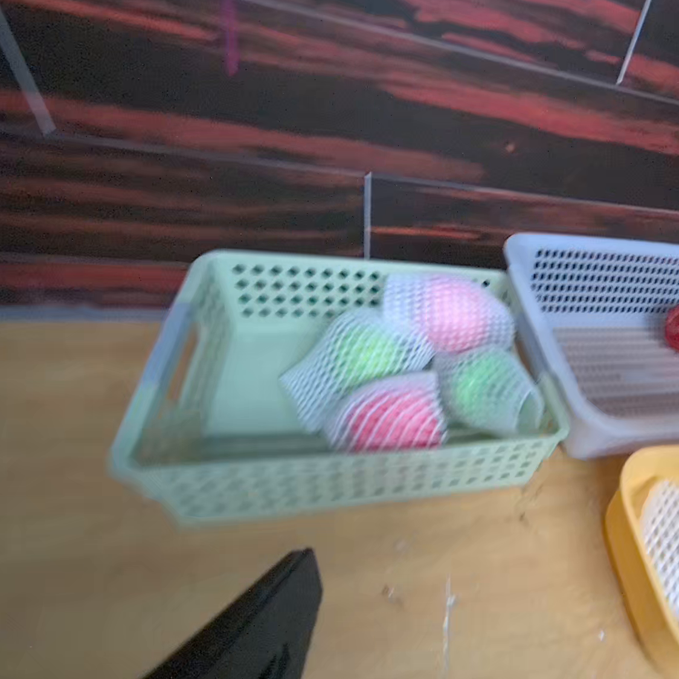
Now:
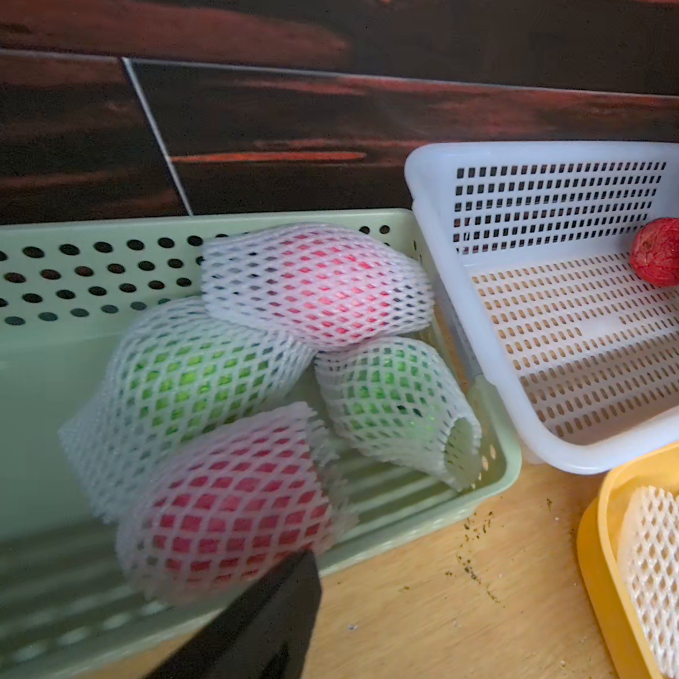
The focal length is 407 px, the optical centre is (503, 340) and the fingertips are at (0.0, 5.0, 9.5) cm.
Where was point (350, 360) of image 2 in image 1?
[459, 357]
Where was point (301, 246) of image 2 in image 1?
[437, 283]
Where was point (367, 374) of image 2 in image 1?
[470, 364]
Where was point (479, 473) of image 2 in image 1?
[540, 427]
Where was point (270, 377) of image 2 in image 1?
[411, 359]
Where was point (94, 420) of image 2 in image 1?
[308, 370]
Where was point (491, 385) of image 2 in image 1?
[553, 375]
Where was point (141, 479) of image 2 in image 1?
[331, 406]
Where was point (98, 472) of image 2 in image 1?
[306, 400]
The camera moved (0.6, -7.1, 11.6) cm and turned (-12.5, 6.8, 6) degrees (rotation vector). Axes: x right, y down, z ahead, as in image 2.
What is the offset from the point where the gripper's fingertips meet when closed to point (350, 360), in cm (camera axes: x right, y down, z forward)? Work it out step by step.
Same point in image 1: (459, 357)
Lens distortion: small
Without the rotation = (459, 357) rotated by (12.5, -6.8, -6) degrees = (406, 274)
Disparity in y = 274 - 360 = -86 px
Pixels from centre = 274 - 340 = -66 px
Depth = (focal length · move down - pixels from centre · move ahead) / disparity = (407 · (-7.1) - (-66) · 11.6) / (-86) = (-2889.7 - (-765.6)) / (-86) = -2124.1 / (-86) = 24.7 cm
Right of the camera = (x - centre x) · depth / focal length = (350 - 503) · 24.7 / 407 = -9.3 cm
Down from the camera = (y - centre y) · depth / focal length = (360 - 340) · 24.7 / 407 = 1.2 cm
From the fingertips = (right, down, depth) - fingertips = (-9.3, 1.2, 24.7) - (0.0, 5.0, 9.5) = (-9.3, -3.8, 15.2) cm
Between the fingers? no
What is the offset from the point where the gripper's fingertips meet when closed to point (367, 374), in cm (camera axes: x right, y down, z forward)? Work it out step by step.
Same point in image 1: (470, 364)
Lens distortion: small
Without the rotation = (470, 364) rotated by (12.5, -6.8, -6) degrees = (418, 280)
Disparity in y = 280 - 374 = -94 px
Pixels from centre = 280 - 340 = -60 px
Depth = (focal length · move down - pixels from centre · move ahead) / disparity = (407 · (-7.1) - (-60) · 11.6) / (-94) = (-2889.7 - (-696)) / (-94) = -2193.7 / (-94) = 23.3 cm
Right of the camera = (x - centre x) · depth / focal length = (367 - 503) · 23.3 / 407 = -7.8 cm
Down from the camera = (y - centre y) · depth / focal length = (374 - 340) · 23.3 / 407 = 1.9 cm
From the fingertips = (right, down, depth) - fingertips = (-7.8, 1.9, 23.3) - (0.0, 5.0, 9.5) = (-7.8, -3.1, 13.8) cm
Between the fingers? no
